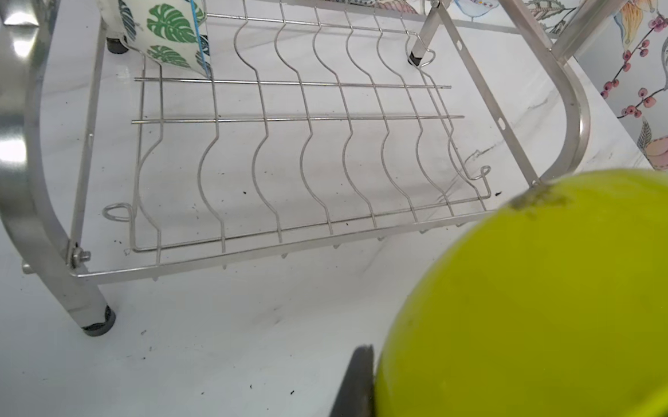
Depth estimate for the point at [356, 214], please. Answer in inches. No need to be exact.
about 13 inches
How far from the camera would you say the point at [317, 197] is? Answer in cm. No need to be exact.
about 33 centimetres
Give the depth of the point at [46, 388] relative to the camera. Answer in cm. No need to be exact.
about 25 centimetres
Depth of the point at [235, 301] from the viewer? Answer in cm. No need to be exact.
about 29 centimetres
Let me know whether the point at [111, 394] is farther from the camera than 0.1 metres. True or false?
true
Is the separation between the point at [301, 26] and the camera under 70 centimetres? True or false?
true
